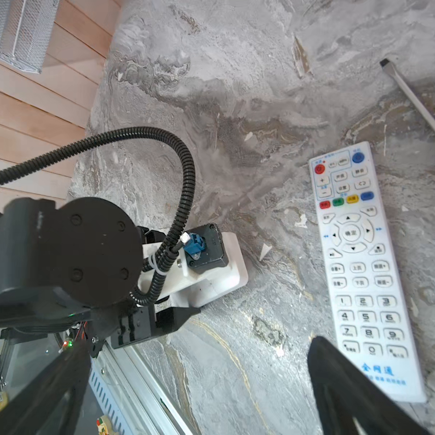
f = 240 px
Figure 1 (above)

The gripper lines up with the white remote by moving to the right.
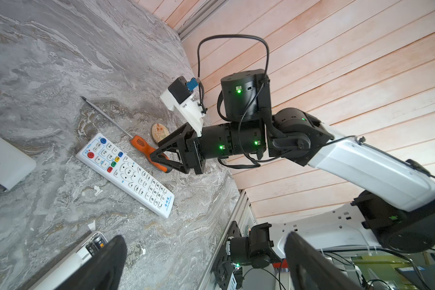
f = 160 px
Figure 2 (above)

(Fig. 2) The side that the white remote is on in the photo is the left.
